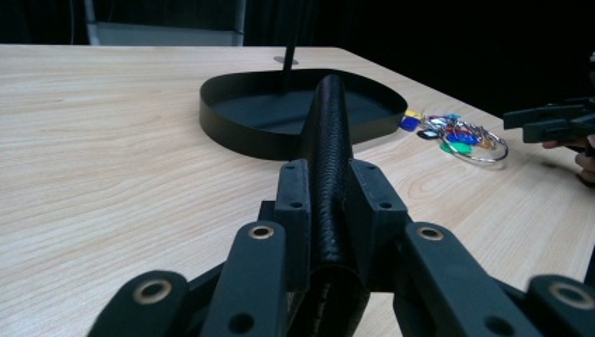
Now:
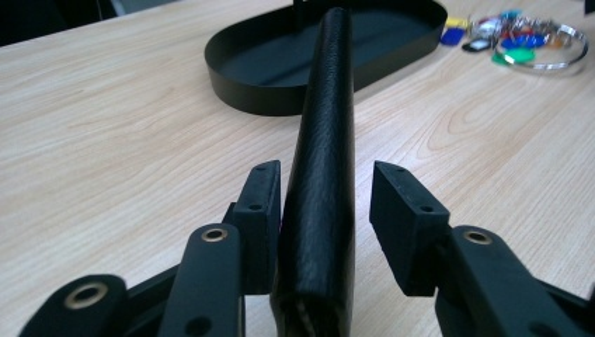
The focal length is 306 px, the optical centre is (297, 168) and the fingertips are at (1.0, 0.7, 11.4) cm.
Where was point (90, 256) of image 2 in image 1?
[45, 260]
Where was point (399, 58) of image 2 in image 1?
[368, 130]
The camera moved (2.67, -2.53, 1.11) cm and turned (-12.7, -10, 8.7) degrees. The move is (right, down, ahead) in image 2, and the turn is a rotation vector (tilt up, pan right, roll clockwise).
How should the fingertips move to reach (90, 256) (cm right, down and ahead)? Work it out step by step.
Match in image 1: (45, 260)
Lens distortion: small
Without the rotation = (45, 260) rotated by (12.7, 10, -8.7) degrees = (142, 211)
Shift in x = 142 - 90 = 52 px
Pixels from centre = 142 - 297 = -155 px
Depth = (focal length * move right - pixels from centre * move ahead) / shift = (306 * 2.67 - (-155) * 1.11) / 52 = (817.02 - (-172.05)) / 52 = 989.07 / 52 = 19.0 cm
Right of the camera: about -13.0 cm
Down from the camera: about 5.5 cm
Offset = (right, down, depth) - fingertips = (-13.0, 5.5, 19.0) - (1.0, 0.7, 11.4) = (-14.0, 4.8, 7.6) cm
Would the fingertips close on that exact spot? no
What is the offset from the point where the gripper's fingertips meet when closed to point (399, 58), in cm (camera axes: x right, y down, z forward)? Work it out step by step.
Match in image 1: (368, 130)
Lens distortion: small
Without the rotation = (368, 130) rotated by (12.7, 10, -8.7) degrees = (421, 37)
Shift in x = 421 - 399 = 22 px
Pixels from centre = 421 - 297 = 124 px
Depth = (focal length * move right - pixels from centre * move ahead) / shift = (306 * 2.67 - 124 * 1.11) / 22 = (817.02 - 137.64) / 22 = 679.38 / 22 = 30.9 cm
Right of the camera: about 10.3 cm
Down from the camera: about -11.3 cm
Offset = (right, down, depth) - fingertips = (10.3, -11.3, 30.9) - (1.0, 0.7, 11.4) = (9.3, -12.0, 19.5) cm
Would the fingertips close on that exact spot? no
